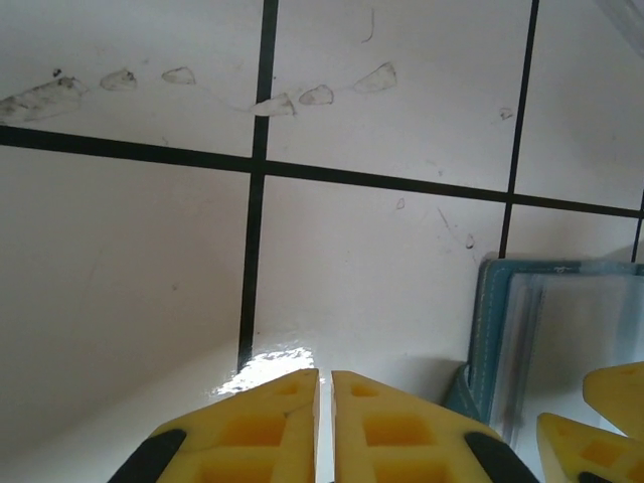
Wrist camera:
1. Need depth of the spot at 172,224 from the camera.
Approximately 9.6 cm.
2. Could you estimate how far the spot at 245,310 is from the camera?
About 10.7 cm.
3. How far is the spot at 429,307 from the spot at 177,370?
That's roughly 8.4 cm.
